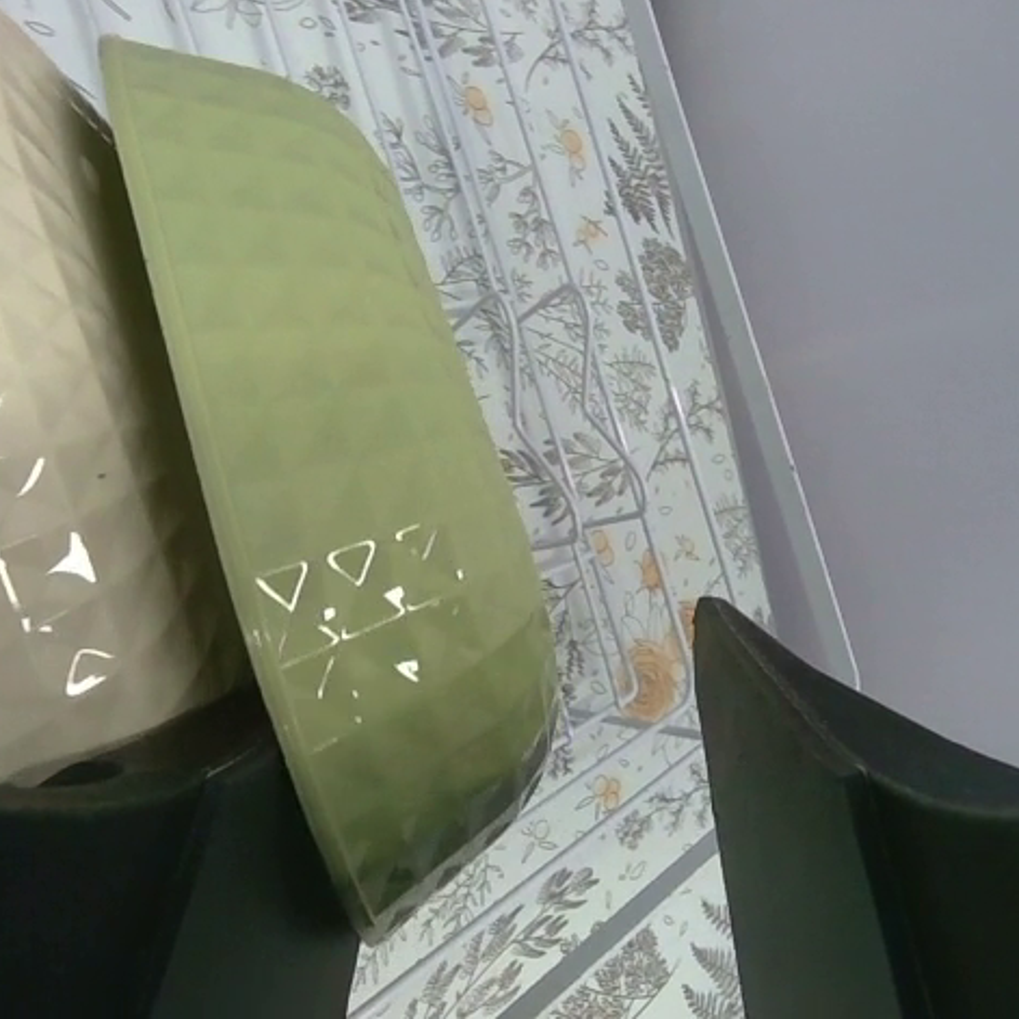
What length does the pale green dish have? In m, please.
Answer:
0.105
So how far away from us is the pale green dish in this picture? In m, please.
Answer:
0.095
